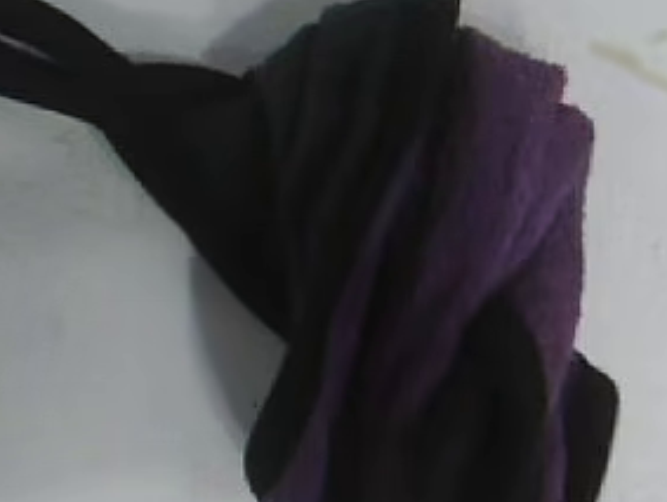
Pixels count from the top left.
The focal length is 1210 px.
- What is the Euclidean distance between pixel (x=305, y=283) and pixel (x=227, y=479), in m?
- About 0.046 m, straight-line.
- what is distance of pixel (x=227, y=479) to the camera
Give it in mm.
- Around 217 mm.
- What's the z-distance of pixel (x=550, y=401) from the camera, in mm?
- Roughly 187 mm from the viewpoint.
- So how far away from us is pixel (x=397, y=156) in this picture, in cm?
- Maybe 18.4 cm.
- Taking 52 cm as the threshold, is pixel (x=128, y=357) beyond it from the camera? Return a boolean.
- False
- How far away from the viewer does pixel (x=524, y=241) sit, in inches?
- Around 7.4 in.
